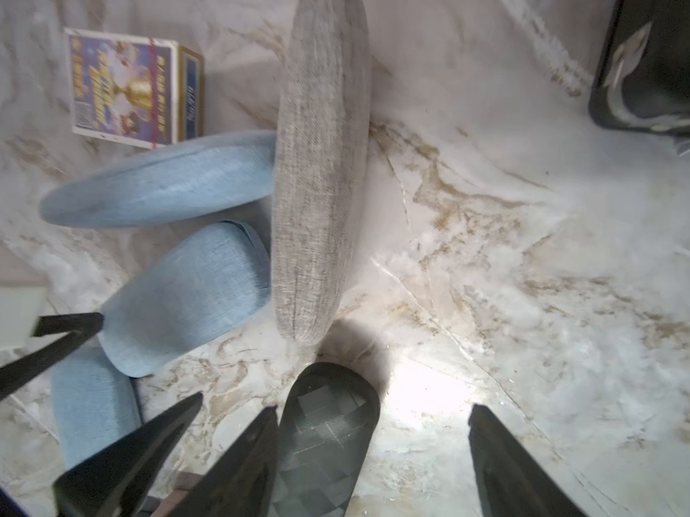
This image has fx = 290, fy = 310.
Q1. L/R offset to the printed box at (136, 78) from the tips?
A1. Left: 15.1 centimetres.

Q2. Moving forward 20 centimetres along where it's aimed, does the hand stay short of the printed box? Yes or no?
A2. No.

